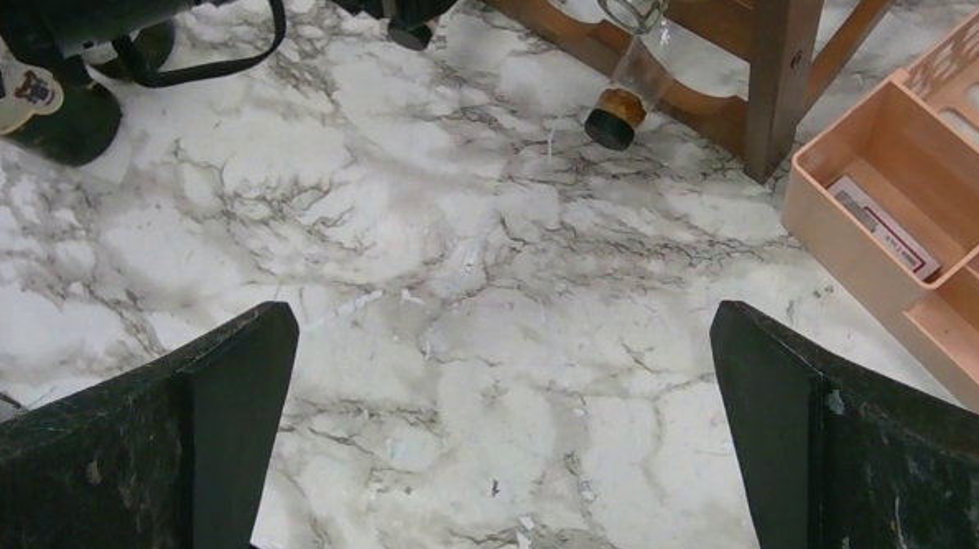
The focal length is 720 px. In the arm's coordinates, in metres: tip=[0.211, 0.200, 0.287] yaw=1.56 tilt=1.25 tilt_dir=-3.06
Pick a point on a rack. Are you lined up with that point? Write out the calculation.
Rack: at (756, 18)
Spot straight below the gripper: (650, 432)
Gap right in the image ≈ 0.068 m
Gap up in the image ≈ 0.140 m
Image right, in the arm's axes = (cos(yaw), sin(yaw)) = (cos(1.56), sin(1.56)) = (0.011, 1.000)
Image up, in the arm's axes = (-sin(yaw), cos(yaw)) = (-1.000, 0.011)
Move = gap right × image right + gap up × image up = 0.068 × (0.011, 1.000) + 0.140 × (-1.000, 0.011) = (-0.139, 0.070) m
Goal = tip + move = (0.211, 0.200) + (-0.139, 0.070) = (0.072, 0.270) m
Length of the move = √((-0.139)² + 0.070²) = 0.156 m
Lined up (within 0.02 m)? 0.156 ≥ 0.02, so no
